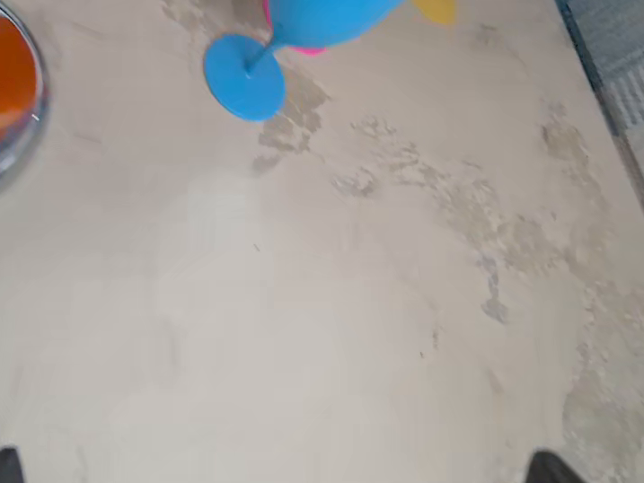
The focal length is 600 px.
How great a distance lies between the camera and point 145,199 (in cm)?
39.4

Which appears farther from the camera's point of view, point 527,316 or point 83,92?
point 527,316

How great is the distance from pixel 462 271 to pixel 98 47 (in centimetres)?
35.1

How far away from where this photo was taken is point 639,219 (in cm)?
76.1

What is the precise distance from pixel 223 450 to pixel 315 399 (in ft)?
0.244

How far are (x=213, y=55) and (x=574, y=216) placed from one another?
0.435 m

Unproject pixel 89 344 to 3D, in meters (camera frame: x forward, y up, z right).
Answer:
(0.351, -0.053, -0.136)

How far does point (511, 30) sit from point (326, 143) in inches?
14.53

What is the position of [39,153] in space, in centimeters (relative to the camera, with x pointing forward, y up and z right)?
(36.2, 5.2, -17.9)

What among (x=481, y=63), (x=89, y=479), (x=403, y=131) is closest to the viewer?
(x=89, y=479)

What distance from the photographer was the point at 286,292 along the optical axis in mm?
439

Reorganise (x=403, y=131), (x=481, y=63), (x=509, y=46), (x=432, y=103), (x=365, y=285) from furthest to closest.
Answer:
(x=509, y=46)
(x=481, y=63)
(x=432, y=103)
(x=403, y=131)
(x=365, y=285)

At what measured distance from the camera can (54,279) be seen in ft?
1.141

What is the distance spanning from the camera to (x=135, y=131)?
40.4cm

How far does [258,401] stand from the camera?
403 millimetres

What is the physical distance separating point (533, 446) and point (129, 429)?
338 mm

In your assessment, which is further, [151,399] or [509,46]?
[509,46]

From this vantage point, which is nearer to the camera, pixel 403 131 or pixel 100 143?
pixel 100 143

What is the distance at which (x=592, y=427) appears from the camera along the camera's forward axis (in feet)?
1.930

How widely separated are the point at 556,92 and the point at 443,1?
0.190 metres

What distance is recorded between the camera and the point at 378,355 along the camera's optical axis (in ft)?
1.544

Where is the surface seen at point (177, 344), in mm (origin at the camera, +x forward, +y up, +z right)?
(382, -57, -92)

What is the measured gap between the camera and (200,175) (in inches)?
16.71
